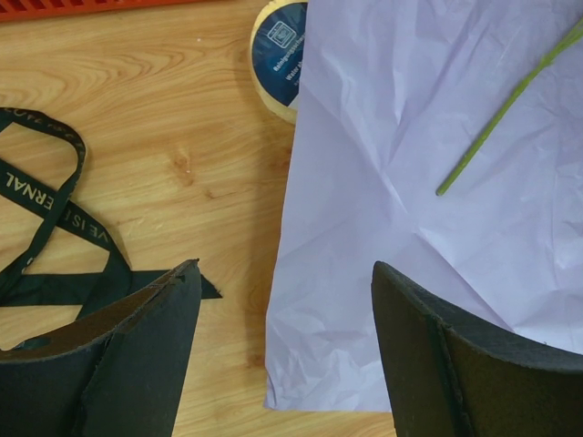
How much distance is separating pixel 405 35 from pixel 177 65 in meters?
0.198

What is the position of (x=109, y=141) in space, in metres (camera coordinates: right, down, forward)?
(-0.151, -0.064, 0.324)

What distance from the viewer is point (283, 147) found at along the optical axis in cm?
34.3

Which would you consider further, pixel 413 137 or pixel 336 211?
pixel 413 137

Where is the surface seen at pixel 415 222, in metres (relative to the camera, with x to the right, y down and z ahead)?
(0.110, 0.004, 0.348)

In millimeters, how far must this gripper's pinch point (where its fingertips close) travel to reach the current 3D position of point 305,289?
148

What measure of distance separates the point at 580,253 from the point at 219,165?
0.337 meters

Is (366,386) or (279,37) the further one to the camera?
(279,37)

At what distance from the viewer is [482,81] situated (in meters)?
0.371

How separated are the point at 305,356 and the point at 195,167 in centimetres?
17.6

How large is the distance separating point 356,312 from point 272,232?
0.308 ft

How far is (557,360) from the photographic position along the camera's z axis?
0.208 feet

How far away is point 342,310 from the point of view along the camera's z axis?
0.995 feet

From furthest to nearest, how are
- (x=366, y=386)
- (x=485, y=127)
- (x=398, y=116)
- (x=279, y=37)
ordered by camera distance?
(x=485, y=127)
(x=398, y=116)
(x=279, y=37)
(x=366, y=386)

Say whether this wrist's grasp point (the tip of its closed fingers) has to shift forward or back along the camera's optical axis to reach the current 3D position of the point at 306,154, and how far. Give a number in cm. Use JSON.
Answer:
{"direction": "forward", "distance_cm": 13.7}

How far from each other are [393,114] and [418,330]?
0.883ft

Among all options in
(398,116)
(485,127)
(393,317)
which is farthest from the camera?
(485,127)

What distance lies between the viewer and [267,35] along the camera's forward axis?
31.2cm

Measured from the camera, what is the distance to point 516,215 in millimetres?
361

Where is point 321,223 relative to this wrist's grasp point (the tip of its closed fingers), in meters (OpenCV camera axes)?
(0.025, -0.015, 0.147)

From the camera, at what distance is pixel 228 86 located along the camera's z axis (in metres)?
0.344

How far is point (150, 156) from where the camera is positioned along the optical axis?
0.327 m

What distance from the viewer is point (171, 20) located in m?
0.345

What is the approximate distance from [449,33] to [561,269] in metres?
0.237

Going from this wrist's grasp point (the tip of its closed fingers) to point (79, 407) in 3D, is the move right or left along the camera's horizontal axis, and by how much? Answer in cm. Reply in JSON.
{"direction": "left", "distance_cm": 3.2}

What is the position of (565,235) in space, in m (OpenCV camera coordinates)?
(0.253, 0.016, 0.362)
